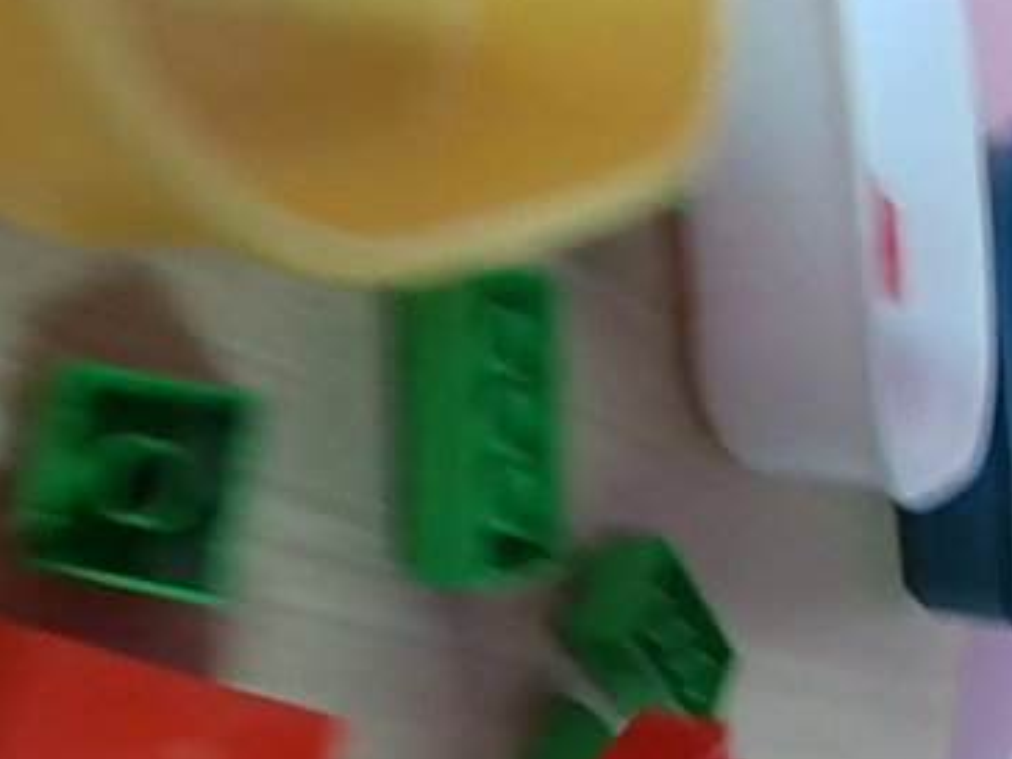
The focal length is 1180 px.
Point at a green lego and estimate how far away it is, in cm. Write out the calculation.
Location: (129, 482)
Edge pixels: (23, 460), (234, 499)
Size in pixels = sqrt((234 - 23)^2 + (499 - 460)^2) = 215 px
Actual size: about 3.2 cm
Depth = focal length * actual size / size in pixels = 1180 * 3.2 / 215 = 17.6 cm
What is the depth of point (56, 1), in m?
0.103
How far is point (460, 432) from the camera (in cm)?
22.8
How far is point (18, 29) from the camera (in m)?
0.114
